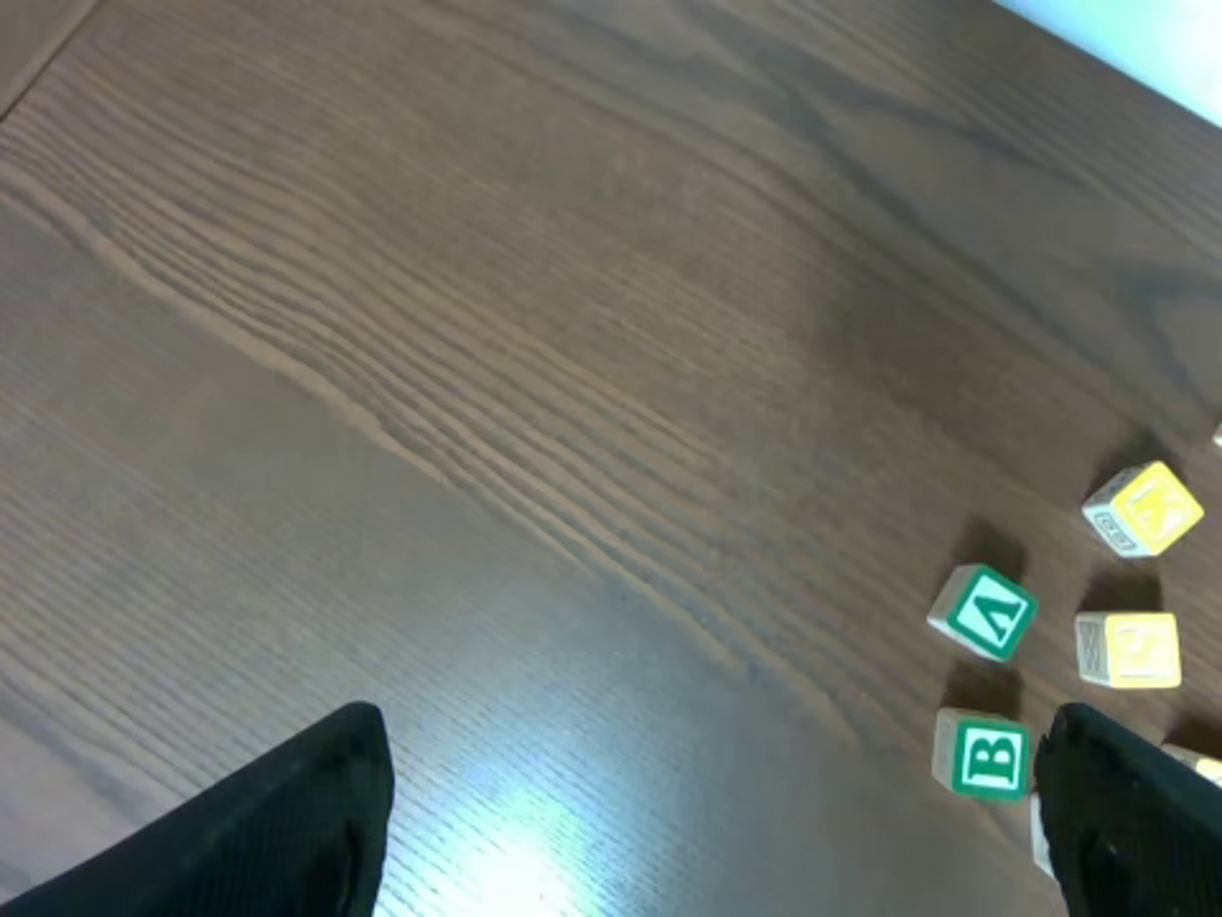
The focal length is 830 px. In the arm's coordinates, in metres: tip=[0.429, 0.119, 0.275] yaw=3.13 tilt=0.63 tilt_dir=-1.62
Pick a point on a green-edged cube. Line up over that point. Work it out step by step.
Green-edged cube: pixel (983, 612)
Going straight down, the gripper lands at: (688, 642)
Offset right in the image ≈ 0.123 m
Offset up in the image ≈ 0.013 m
Image right, in the arm's axes = (cos(yaw), sin(yaw)) = (cos(3.13), sin(3.13)) = (-1.000, 0.012)
Image up, in the arm's axes = (-sin(yaw), cos(yaw)) = (-0.012, -1.000)
Move = offset right * image right + offset up * image up = 0.123 * (-1.000, 0.012) + 0.013 * (-0.012, -1.000) = (-0.123, -0.012) m
New position = tip + move = (0.429, 0.119) + (-0.123, -0.012) = (0.306, 0.107) m
Length of the move = sqrt((-0.123)^2 + (-0.012)^2) = 0.124 m
Lined up already (within 0.02 m)? 0.124 >= 0.02, so no
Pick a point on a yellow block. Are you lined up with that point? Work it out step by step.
Yellow block: pixel (1157, 508)
Going straight down, the gripper lands at: (688, 642)
Offset right in the image ≈ 0.199 m
Offset up in the image ≈ 0.058 m
Image right, in the arm's axes = (cos(yaw), sin(yaw)) = (cos(3.13), sin(3.13)) = (-1.000, 0.012)
Image up, in the arm's axes = (-sin(yaw), cos(yaw)) = (-0.012, -1.000)
Move = offset right * image right + offset up * image up = 0.199 * (-1.000, 0.012) + 0.058 * (-0.012, -1.000) = (-0.200, -0.056) m
New position = tip + move = (0.429, 0.119) + (-0.200, -0.056) = (0.229, 0.063) m
Length of the move = sqrt((-0.200)^2 + (-0.056)^2) = 0.208 m
Lined up (within 0.02 m)? 0.208 >= 0.02, so no
